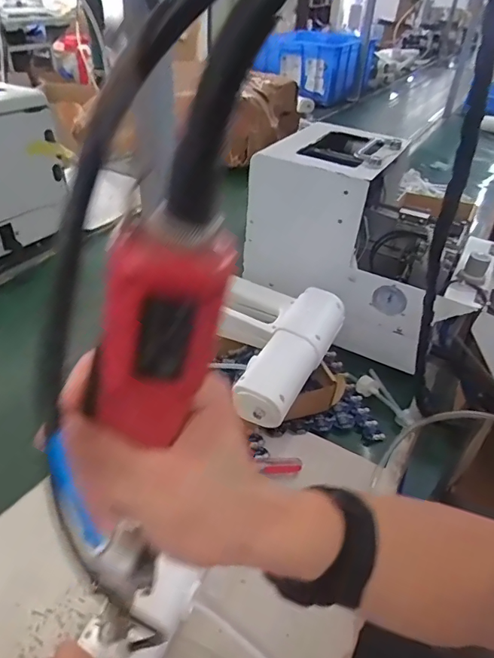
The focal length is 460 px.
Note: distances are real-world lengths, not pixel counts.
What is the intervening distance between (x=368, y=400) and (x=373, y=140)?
0.402 m

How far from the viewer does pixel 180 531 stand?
0.608ft

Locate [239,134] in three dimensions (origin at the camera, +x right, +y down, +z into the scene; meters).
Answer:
(-0.020, -0.551, 1.302)

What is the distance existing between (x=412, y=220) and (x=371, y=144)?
150mm

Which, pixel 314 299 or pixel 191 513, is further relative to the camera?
pixel 314 299

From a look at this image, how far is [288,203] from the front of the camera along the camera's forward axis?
64.9 cm

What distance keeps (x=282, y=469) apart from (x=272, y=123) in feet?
4.014

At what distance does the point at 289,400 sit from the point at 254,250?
0.283m

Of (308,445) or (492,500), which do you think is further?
(492,500)

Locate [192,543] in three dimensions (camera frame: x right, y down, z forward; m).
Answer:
(-0.022, 0.087, 0.188)

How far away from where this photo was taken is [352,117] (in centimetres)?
264.9

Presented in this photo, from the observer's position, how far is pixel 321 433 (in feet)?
1.979

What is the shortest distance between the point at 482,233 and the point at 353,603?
1.277 m

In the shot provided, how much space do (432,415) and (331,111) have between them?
2.196 m

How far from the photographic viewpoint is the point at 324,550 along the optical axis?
235 millimetres

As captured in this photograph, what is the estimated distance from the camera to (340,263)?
2.149ft

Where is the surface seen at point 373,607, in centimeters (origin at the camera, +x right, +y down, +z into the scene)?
(8.6, 18.9, 31.2)

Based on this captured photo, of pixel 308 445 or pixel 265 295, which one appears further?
pixel 265 295

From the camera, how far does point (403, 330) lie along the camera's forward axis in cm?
66.3

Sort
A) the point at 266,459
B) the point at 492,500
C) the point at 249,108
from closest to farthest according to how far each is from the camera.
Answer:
the point at 266,459 → the point at 492,500 → the point at 249,108

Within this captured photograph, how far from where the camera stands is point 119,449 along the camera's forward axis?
0.591ft

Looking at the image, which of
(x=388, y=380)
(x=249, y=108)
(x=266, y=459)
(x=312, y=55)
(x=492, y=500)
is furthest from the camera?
(x=312, y=55)

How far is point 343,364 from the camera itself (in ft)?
2.303
